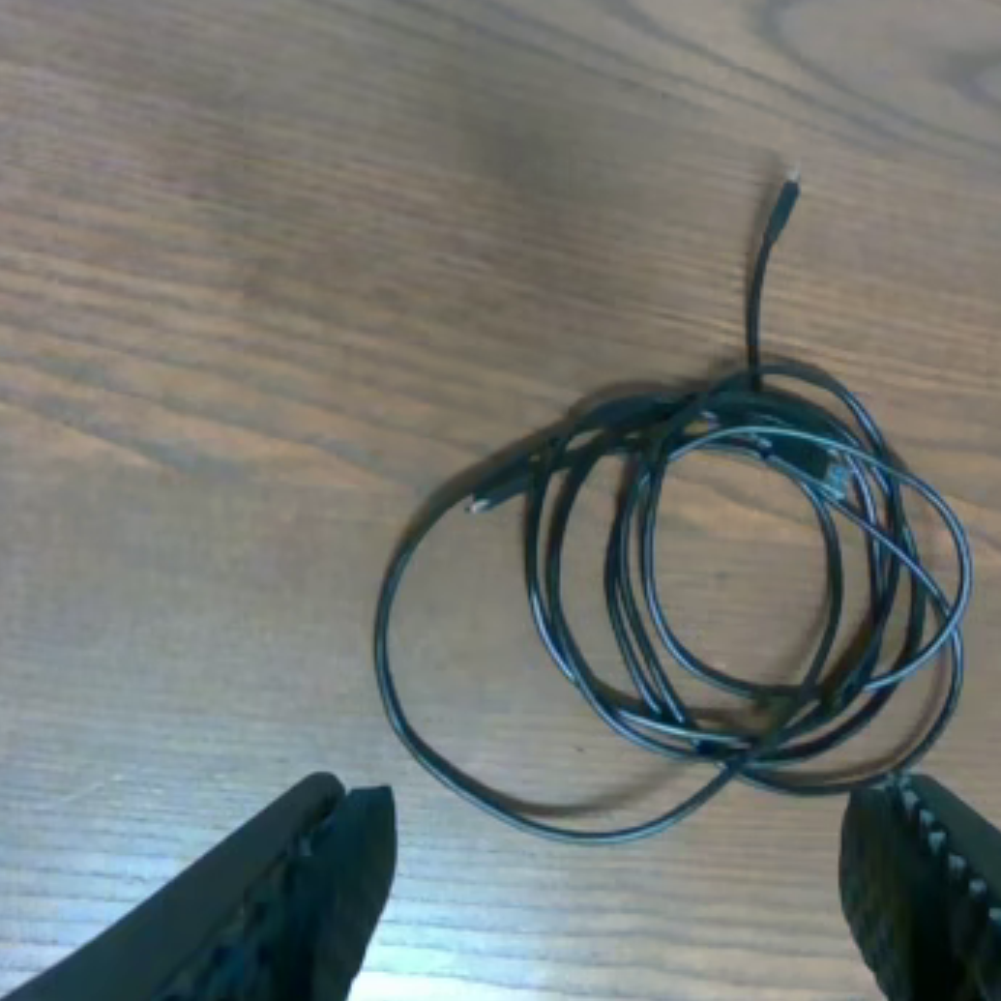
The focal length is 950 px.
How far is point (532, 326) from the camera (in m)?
0.38
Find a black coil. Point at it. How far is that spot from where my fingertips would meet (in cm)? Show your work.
Where the fingertips would meet: at (613, 830), depth ≈ 9.5 cm
Black coil: at (741, 419), depth ≈ 38.7 cm
Forward = object depth − fingertip depth = 38.7 − 9.5 = 29.2 cm
Right of the fingertips ≈ 5.0 cm
Down from the fingertips ≈ -6.5 cm
Total distance = √(forward² + right² + down²) = √(29.2² + 5.0² + (-6.5)²) = 30.3 cm
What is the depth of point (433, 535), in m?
0.36
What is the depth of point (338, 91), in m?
0.37
